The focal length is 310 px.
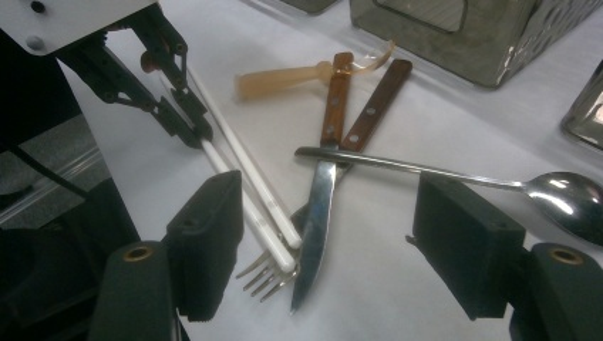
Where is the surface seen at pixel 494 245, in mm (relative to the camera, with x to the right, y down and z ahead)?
(42, 16, 67)

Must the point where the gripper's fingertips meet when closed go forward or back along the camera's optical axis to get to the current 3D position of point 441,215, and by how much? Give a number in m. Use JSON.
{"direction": "back", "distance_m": 0.027}

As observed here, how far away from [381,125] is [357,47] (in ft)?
0.316

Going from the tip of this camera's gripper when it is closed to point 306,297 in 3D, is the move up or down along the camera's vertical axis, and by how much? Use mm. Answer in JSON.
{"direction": "down", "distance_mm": 60}

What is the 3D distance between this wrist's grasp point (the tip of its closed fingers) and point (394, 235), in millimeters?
80

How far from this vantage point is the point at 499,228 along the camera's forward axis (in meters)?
0.067

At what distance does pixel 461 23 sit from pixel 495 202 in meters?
0.118

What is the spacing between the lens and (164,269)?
2.38 inches

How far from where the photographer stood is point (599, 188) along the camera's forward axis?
0.508 feet

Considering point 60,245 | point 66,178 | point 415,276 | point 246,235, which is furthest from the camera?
point 66,178

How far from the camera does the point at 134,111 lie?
281 millimetres

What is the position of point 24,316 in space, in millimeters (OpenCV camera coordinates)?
(-189, 100, 211)

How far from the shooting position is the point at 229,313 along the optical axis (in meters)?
0.164

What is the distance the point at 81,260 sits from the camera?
0.258 metres

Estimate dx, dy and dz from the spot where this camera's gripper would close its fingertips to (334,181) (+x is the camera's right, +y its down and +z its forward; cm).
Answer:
(1.2, 0.0, 8.0)

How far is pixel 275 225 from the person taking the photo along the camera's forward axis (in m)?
0.189

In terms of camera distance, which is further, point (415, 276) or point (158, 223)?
point (158, 223)

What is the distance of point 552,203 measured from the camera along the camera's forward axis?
154 mm

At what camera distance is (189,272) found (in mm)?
68

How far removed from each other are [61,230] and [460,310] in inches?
14.03

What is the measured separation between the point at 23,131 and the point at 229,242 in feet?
5.388

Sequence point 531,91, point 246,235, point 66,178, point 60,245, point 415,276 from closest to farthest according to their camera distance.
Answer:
point 415,276, point 246,235, point 531,91, point 60,245, point 66,178

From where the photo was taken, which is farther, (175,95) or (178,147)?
(178,147)

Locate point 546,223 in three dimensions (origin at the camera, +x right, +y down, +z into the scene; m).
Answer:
(0.129, 0.028, 0.161)

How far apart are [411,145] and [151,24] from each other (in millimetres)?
181

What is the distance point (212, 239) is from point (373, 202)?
13.2cm

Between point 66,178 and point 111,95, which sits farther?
point 66,178
